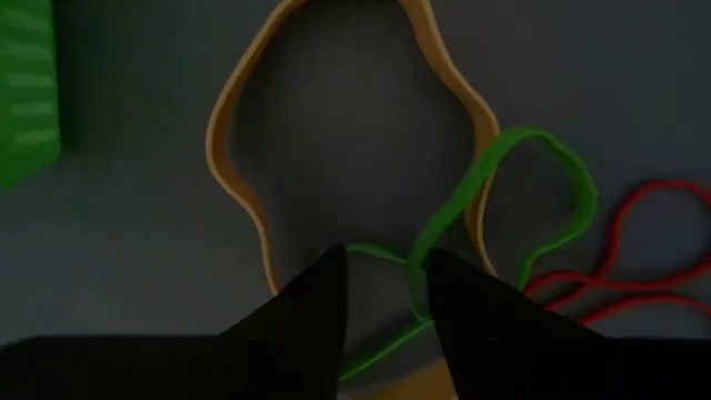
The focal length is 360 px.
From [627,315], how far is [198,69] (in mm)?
164

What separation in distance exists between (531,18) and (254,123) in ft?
0.29

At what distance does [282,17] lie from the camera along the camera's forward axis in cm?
9.9

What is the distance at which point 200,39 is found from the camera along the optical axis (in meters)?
0.10

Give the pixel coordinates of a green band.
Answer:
[506, 211]

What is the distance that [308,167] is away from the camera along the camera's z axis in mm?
114

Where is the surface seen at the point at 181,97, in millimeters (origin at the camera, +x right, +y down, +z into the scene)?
(-54, -32, 109)

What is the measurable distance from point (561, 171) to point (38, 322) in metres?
0.19

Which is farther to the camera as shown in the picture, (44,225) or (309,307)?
(44,225)

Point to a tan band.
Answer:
[240,182]

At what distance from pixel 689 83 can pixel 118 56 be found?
17.1 cm

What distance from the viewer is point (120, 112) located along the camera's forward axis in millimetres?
110

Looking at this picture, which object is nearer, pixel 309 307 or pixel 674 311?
pixel 309 307

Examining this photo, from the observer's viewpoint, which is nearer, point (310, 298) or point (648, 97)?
point (310, 298)

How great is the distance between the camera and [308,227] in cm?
11.8

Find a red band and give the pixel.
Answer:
(638, 240)

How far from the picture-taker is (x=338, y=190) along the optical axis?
0.380 ft

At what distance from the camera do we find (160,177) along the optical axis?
4.52 inches

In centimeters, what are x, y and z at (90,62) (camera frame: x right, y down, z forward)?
(-8.0, -4.2, 10.6)

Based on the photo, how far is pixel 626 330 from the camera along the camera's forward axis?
12.7cm
